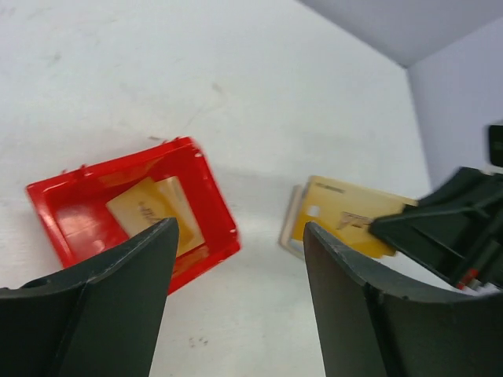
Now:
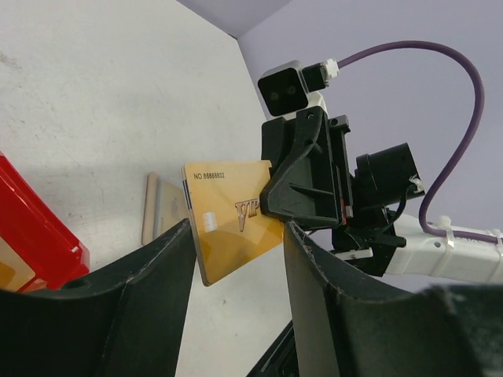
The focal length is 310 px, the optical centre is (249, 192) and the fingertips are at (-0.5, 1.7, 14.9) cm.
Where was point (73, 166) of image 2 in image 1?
[242, 169]
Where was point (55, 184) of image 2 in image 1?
[228, 180]
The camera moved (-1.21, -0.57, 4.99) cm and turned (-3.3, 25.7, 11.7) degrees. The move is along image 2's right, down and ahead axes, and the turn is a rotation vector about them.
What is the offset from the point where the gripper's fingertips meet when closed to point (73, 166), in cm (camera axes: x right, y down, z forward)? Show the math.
In image 1: (242, 169)
Lens distortion: small, but the point shifts too little to triangulate reliably
Estimated depth ≈ 32.7 cm
Right of the camera ≈ -18.8 cm
Down from the camera ≈ -2.8 cm
Offset = (right, down, depth) - fingertips = (-18.8, -2.8, 32.7) - (-0.5, 1.7, 14.9) = (-18.3, -4.5, 17.8) cm
Between the fingers? no
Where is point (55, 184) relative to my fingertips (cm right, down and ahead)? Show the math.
In image 1: (228, 180)
Lens distortion: small, but the point shifts too little to triangulate reliably
Estimated depth ≈ 30.4 cm
Right of the camera ≈ -19.3 cm
Down from the camera ≈ -0.7 cm
Offset = (right, down, depth) - fingertips = (-19.3, -0.7, 30.4) - (-0.5, 1.7, 14.9) = (-18.8, -2.4, 15.5) cm
Between the fingers? no
